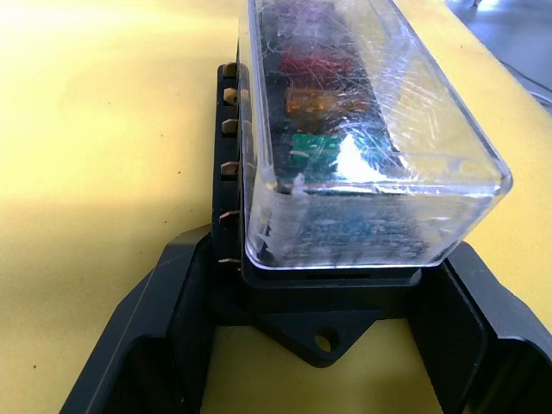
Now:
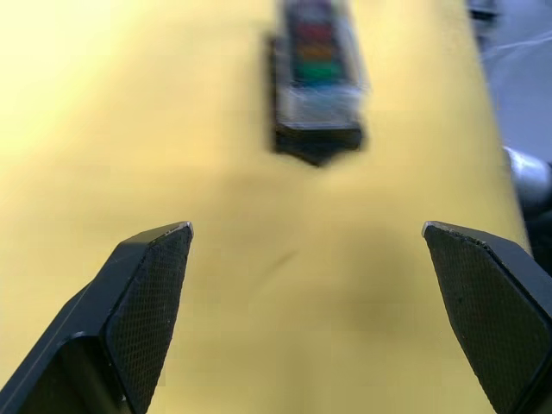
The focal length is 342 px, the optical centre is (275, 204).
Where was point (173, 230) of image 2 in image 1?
on the gripper
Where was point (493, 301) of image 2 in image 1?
on the gripper
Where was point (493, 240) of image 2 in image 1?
on the gripper
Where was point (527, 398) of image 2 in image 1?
on the gripper
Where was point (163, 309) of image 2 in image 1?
on the gripper
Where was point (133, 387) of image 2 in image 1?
on the gripper
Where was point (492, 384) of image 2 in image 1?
on the gripper
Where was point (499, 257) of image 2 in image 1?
on the gripper
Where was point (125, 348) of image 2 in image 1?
on the gripper
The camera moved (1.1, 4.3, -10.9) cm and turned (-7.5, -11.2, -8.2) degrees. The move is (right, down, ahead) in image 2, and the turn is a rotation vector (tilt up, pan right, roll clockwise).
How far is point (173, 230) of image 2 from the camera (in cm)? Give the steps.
Match in image 1: it moves with the camera, so can't triangulate
Depth ≈ 9.2 cm
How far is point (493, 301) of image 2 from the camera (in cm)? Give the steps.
Match in image 1: it moves with the camera, so can't triangulate
Depth ≈ 7.1 cm
